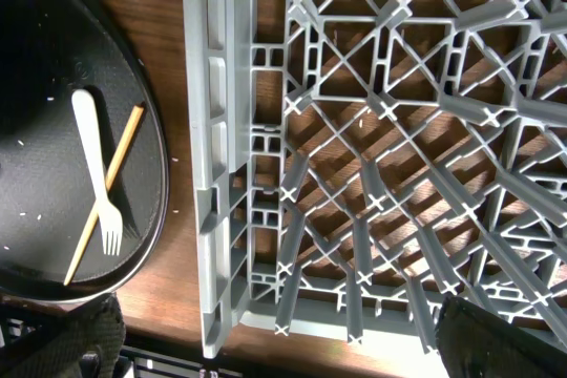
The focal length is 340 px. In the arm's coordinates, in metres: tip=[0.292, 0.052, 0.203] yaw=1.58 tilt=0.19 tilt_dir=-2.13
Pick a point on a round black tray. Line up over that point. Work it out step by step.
Round black tray: at (37, 48)
Spot straight below the gripper: (320, 151)
Gap right in the picture ~ -0.257 m
Gap up in the picture ~ 0.083 m
Picture right, in the arm's axes = (cos(yaw), sin(yaw)) = (cos(1.58), sin(1.58)) = (-0.009, 1.000)
Picture up, in the arm's axes = (-sin(yaw), cos(yaw)) = (-1.000, -0.009)
Move = gap right * picture right + gap up * picture up = -0.257 * (-0.009, 1.000) + 0.083 * (-1.000, -0.009) = (-0.081, -0.258) m
New position = tip + move = (0.292, 0.052) + (-0.081, -0.258) = (0.211, -0.206) m
Distance to move = sqrt((-0.081)**2 + (-0.258)**2) = 0.270 m
Lined up before the move (within 0.02 m)? 0.270 >= 0.02, so no
